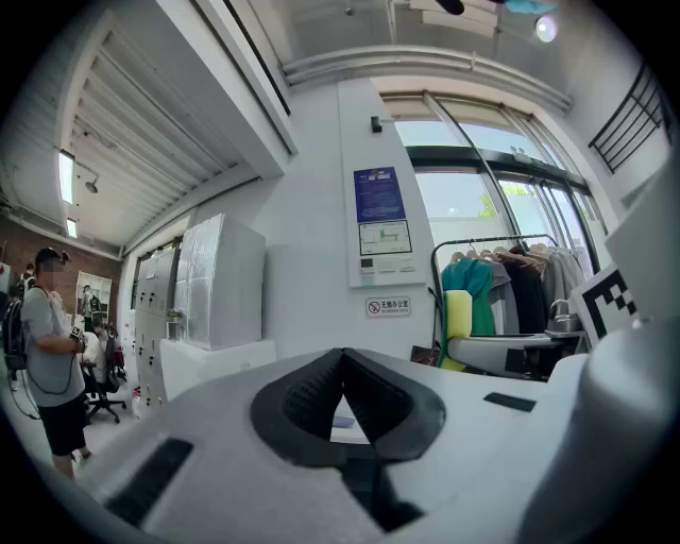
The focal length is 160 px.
[request] Tell me the distance from the viewpoint to the sponge at pixel x=459, y=327.
[reply] 13.4 centimetres
[request] Compute the depth of point x=454, y=368 in camera coordinates.
[reply] 12.8 centimetres
[request] In terms of distance from the camera, by what margin does point x=247, y=184 exceed point x=336, y=208?
[reply] 32.6 centimetres
[request] Verify: point x=389, y=194 has smaller depth from the camera than point x=202, y=198. Return a boolean.
[reply] true
[request] Check: point x=262, y=410 nearer than 8.6 centimetres to camera? Return a boolean.
[reply] true
[request] i need the depth for point x=376, y=274
[reply] 88.4 centimetres
